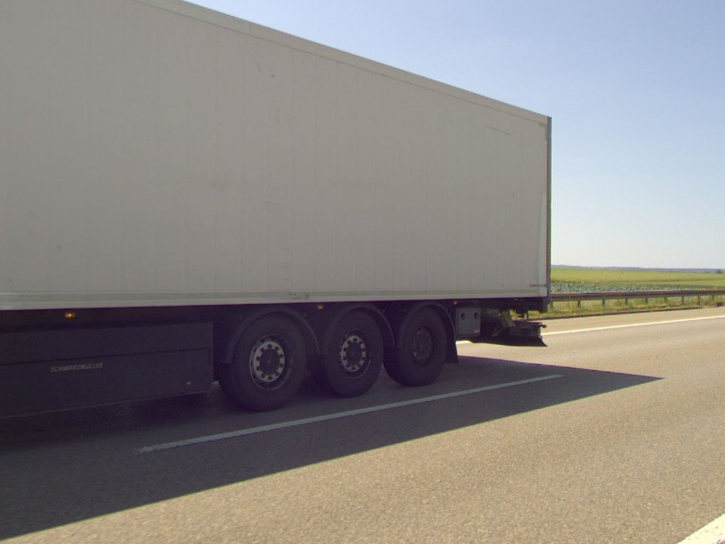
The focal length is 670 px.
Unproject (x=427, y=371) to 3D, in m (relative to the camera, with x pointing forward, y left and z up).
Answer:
(9.18, -0.87, -1.30)

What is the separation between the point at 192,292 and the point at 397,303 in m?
3.72

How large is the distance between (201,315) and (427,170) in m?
3.70

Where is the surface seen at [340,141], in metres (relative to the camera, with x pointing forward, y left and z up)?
(7.89, 0.26, 1.47)

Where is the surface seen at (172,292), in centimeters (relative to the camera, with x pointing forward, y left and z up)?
(626, 180, -19)

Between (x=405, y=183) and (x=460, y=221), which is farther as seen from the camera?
(x=460, y=221)

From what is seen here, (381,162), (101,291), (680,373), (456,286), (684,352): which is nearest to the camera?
(101,291)

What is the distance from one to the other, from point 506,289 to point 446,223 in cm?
168

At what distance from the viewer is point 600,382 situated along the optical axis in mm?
9387

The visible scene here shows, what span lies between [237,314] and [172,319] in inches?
33.0

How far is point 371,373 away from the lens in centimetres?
837

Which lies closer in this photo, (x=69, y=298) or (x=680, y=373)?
(x=69, y=298)

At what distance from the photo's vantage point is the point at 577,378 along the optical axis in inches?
384

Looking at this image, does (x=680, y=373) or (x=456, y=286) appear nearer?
(x=456, y=286)

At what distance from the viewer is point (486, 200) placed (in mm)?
9977

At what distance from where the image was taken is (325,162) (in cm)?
772

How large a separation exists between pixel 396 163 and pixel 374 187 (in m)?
0.51

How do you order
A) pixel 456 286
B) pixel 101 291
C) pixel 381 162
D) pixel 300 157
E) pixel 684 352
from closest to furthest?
pixel 101 291 → pixel 300 157 → pixel 381 162 → pixel 456 286 → pixel 684 352

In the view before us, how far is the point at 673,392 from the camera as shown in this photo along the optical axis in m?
8.78

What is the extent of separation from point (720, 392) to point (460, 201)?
3.99 metres

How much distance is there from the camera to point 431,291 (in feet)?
29.5

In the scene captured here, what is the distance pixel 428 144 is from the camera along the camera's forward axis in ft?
29.5

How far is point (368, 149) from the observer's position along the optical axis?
8.21 meters
